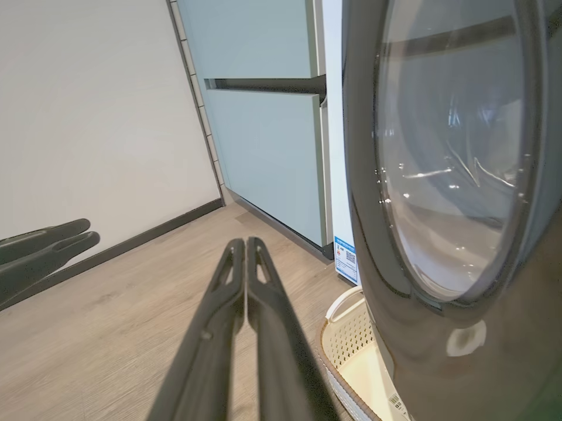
The point at (186, 121) has a depth from the camera of 963 mm.
The nearer to the camera, of the point at (108, 294) and the point at (185, 188), is the point at (108, 294).
The depth of the point at (127, 24) is 741 mm.
The camera is separated from the point at (183, 175) by 1046 mm.
